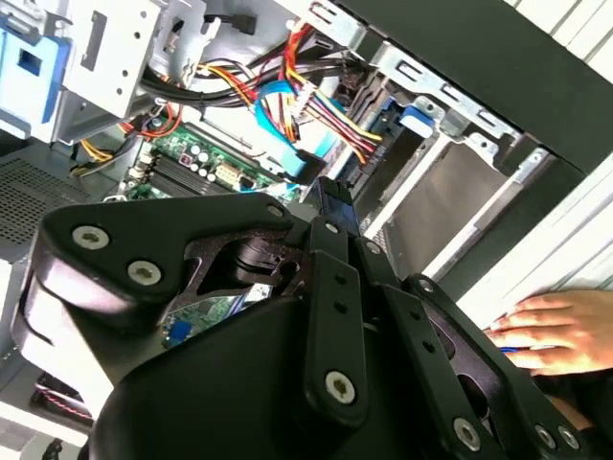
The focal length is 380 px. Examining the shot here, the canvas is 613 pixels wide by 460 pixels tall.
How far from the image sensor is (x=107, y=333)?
6.9 cm

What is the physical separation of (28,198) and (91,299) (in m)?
0.318

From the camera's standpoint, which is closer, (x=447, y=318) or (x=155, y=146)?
(x=447, y=318)

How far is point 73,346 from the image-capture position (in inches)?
2.69

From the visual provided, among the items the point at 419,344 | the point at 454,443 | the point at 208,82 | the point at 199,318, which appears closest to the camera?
the point at 454,443

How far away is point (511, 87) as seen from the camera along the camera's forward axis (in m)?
0.172

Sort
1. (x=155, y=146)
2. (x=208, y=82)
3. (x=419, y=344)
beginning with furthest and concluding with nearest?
(x=155, y=146), (x=208, y=82), (x=419, y=344)

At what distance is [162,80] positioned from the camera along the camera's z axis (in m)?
0.281

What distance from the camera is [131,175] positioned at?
0.357 meters

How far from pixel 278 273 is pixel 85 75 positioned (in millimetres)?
160

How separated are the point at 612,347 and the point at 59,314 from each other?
1.603 ft

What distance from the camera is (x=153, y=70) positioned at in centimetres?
28.8

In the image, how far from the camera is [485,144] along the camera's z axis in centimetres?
19.8

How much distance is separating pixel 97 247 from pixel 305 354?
0.143ft

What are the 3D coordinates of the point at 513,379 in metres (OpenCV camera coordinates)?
(0.052, 0.038, 0.094)

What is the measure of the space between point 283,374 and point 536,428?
5.7cm

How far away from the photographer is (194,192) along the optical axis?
37.7cm

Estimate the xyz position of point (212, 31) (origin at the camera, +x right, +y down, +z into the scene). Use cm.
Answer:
(-6.8, -14.3, 27.3)

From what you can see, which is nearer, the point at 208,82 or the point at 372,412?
the point at 372,412

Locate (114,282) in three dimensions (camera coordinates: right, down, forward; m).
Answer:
(-0.033, 0.009, 0.066)

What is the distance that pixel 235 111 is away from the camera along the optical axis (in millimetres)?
351

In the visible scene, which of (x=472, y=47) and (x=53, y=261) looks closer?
(x=53, y=261)

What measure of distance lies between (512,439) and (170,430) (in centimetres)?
7.3
